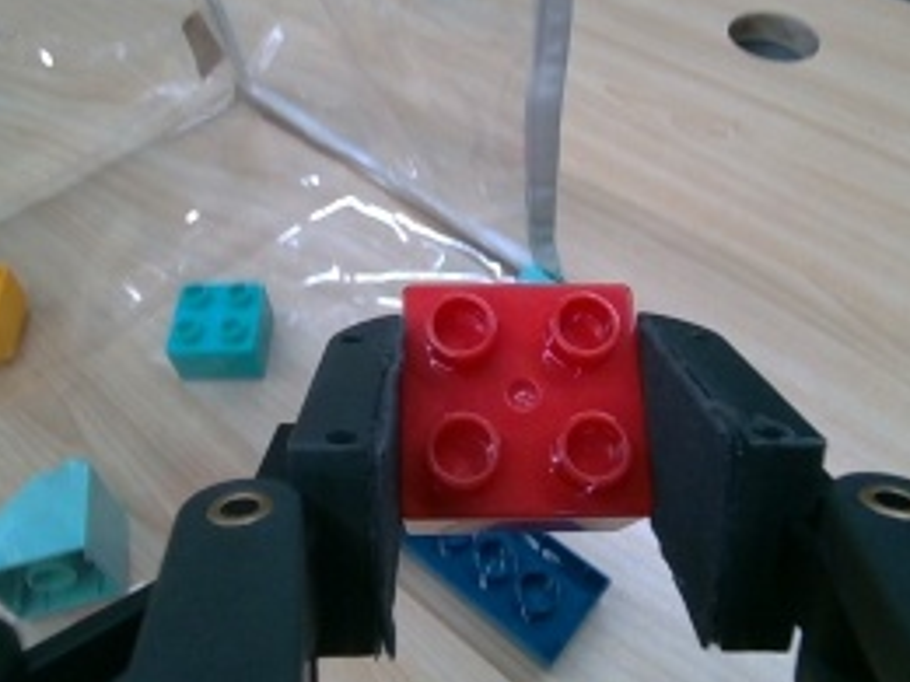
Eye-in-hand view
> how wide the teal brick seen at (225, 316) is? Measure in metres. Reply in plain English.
The real-world width of the teal brick seen at (225, 316) is close to 0.034 metres.
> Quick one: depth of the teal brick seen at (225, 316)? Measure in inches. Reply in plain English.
The depth of the teal brick seen at (225, 316) is 10.9 inches.
